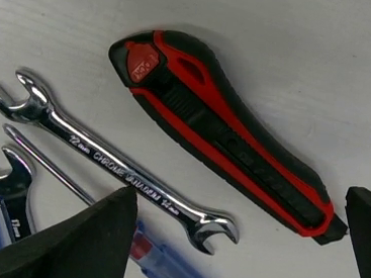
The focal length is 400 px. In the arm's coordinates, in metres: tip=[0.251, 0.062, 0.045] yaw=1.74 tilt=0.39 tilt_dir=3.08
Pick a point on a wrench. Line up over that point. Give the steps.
Wrench: at (113, 162)
Going straight down, the gripper lands at: (230, 142)
Gap right in the picture ≈ -0.060 m
Gap up in the picture ≈ -0.016 m
Picture right, in the arm's axes = (cos(yaw), sin(yaw)) = (cos(1.74), sin(1.74)) = (-0.168, 0.986)
Picture up, in the arm's axes = (-sin(yaw), cos(yaw)) = (-0.986, -0.168)
Move = gap right × picture right + gap up × picture up = -0.060 × (-0.168, 0.986) + (-0.016) × (-0.986, -0.168) = (0.026, -0.056) m
Goal = tip + move = (0.251, 0.062) + (0.026, -0.056) = (0.277, 0.006) m
Distance to move = √(0.026² + (-0.056)²) = 0.062 m
Already lined up (within 0.02 m)? 0.062 ≥ 0.02, so no
